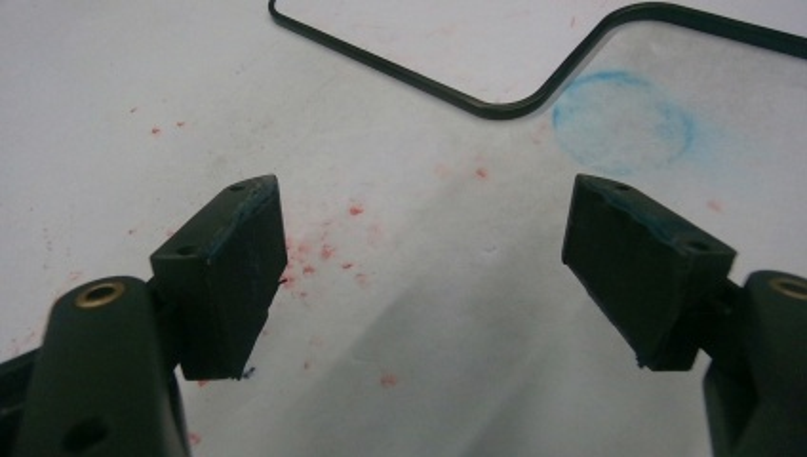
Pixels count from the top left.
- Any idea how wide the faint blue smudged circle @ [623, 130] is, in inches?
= 1.8
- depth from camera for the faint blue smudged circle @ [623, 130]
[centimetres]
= 14.3
